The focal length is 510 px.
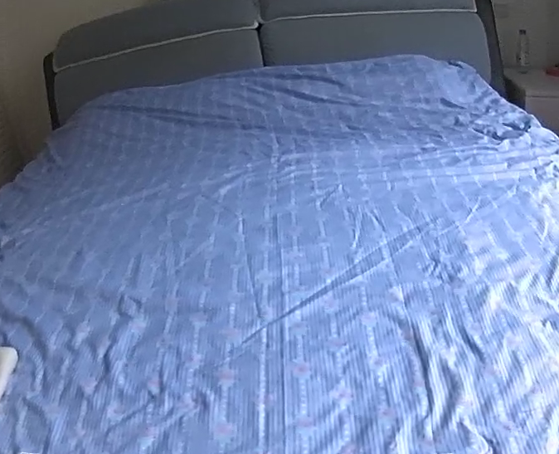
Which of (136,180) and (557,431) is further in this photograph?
(136,180)

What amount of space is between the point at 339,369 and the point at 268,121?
1003mm

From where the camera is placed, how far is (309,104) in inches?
62.19

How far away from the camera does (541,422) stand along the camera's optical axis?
1.771ft

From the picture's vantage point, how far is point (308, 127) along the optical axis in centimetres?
146.1

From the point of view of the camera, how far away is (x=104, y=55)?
1.978 metres

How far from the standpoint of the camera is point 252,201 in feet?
3.604

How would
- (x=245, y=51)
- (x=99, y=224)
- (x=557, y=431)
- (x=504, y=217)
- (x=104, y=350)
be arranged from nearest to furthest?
1. (x=557, y=431)
2. (x=104, y=350)
3. (x=504, y=217)
4. (x=99, y=224)
5. (x=245, y=51)

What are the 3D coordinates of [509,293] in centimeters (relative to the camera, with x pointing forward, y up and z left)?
(75.1, -9.3, -36.7)

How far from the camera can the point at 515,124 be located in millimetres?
1399

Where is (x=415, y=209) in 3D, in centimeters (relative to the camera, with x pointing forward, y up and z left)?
(99.7, 4.0, -27.2)

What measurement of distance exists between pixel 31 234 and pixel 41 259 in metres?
0.152

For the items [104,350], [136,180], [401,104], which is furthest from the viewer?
[401,104]

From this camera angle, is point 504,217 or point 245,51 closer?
point 504,217

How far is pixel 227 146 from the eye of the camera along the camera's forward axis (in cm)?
140.5

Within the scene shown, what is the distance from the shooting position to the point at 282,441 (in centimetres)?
57.5

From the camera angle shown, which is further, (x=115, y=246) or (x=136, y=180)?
(x=136, y=180)

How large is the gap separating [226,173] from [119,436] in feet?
2.490

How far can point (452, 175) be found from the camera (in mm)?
1117

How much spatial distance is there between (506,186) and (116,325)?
850 millimetres

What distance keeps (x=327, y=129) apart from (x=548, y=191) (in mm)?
640

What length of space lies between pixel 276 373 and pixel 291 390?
0.037 metres

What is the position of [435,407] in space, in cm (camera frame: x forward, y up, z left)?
(58.9, -21.8, -19.9)
